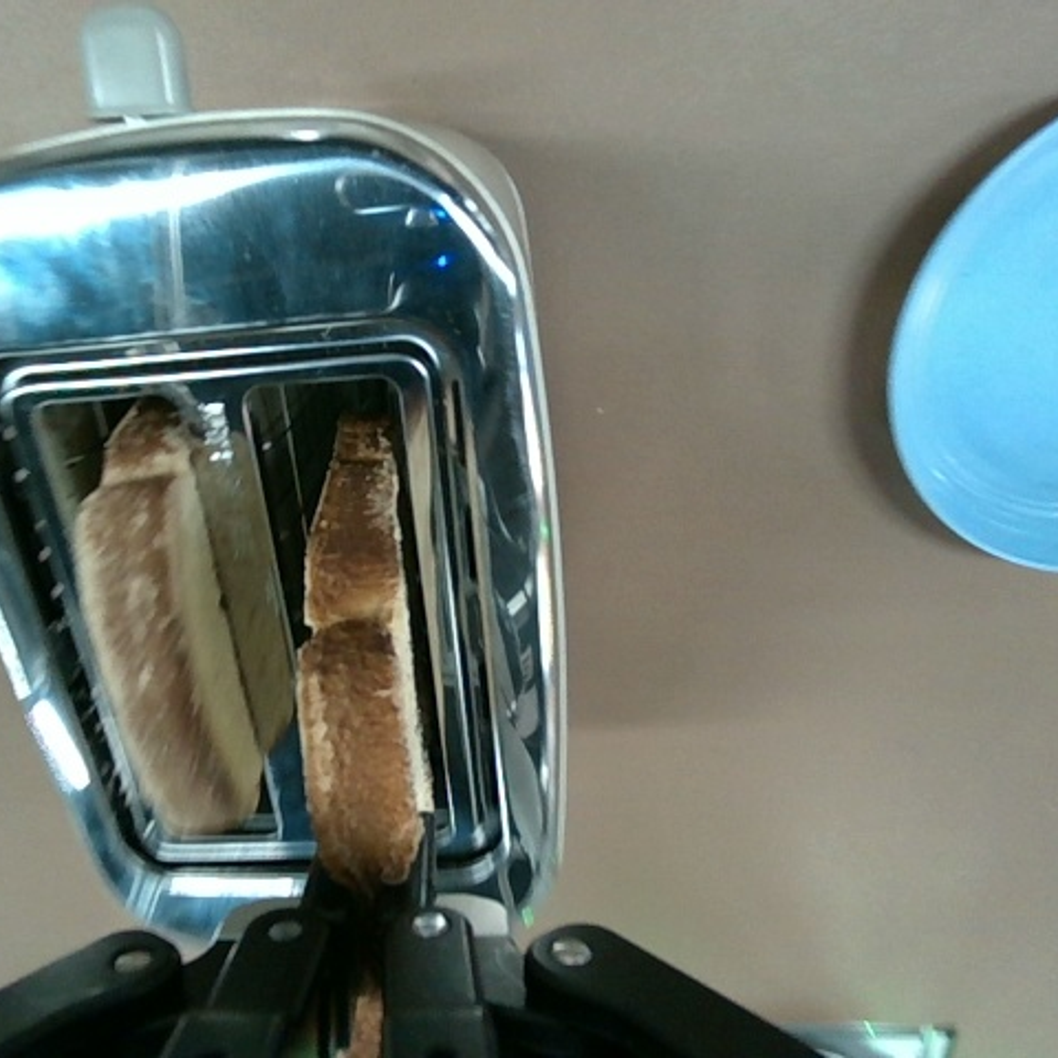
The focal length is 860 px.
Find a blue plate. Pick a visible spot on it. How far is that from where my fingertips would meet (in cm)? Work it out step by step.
Where the fingertips would meet: pixel (381, 861), depth: about 16.4 cm
Blue plate: pixel (1012, 342), depth: about 34.5 cm
Ahead = object depth - fingertip depth = 34.5 - 16.4 = 18.1 cm
Right of the fingertips: about 24.6 cm
Down from the fingertips: about -14.2 cm
Distance = sqrt(ahead^2 + right^2 + down^2) = sqrt(18.1^2 + 24.6^2 + (-14.2)^2) = 33.7 cm
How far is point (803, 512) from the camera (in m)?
0.392
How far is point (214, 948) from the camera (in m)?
0.121
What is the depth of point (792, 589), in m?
0.410
